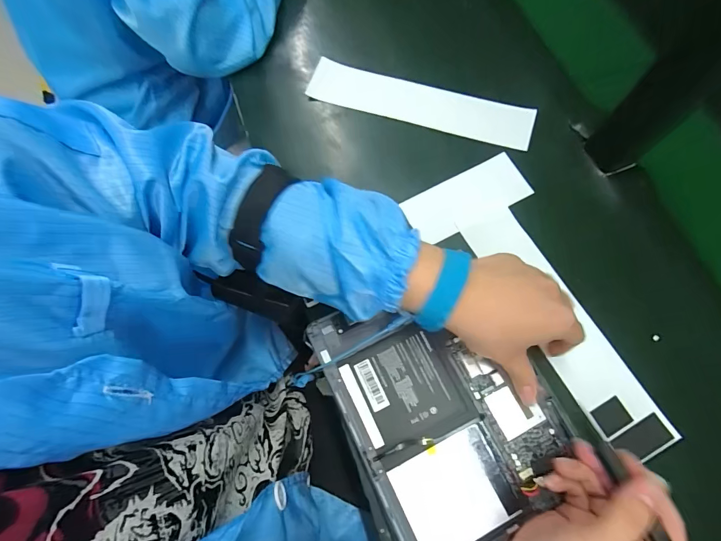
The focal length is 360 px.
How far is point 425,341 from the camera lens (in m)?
0.33

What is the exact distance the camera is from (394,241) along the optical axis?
0.25 metres

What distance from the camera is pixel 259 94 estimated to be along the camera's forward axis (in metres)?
0.48

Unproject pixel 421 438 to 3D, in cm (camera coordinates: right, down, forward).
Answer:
(5.1, 14.1, 30.4)

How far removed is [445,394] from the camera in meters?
0.32

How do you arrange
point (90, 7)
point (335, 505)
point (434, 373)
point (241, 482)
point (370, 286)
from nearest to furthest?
point (370, 286) < point (241, 482) < point (434, 373) < point (335, 505) < point (90, 7)

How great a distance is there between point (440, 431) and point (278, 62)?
468 mm

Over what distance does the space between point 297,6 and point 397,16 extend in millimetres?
139

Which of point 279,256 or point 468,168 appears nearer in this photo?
point 279,256

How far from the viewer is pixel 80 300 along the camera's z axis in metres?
0.17

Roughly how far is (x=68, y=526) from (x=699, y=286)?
1.586 feet

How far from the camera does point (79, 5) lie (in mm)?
508

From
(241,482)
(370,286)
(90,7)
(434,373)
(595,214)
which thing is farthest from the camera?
(90,7)

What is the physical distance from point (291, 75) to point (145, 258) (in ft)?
1.14

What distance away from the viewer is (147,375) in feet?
0.64

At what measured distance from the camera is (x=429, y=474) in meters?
0.37

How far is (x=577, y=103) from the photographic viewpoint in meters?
0.41

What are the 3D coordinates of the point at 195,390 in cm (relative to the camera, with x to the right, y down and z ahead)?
(-10.1, 7.3, 22.7)

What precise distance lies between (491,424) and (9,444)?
300 mm

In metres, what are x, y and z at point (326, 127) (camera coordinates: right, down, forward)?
(-0.039, -0.169, 0.434)

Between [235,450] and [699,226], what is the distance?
1.698ft

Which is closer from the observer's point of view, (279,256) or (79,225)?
(79,225)

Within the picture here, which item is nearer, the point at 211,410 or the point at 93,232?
the point at 93,232
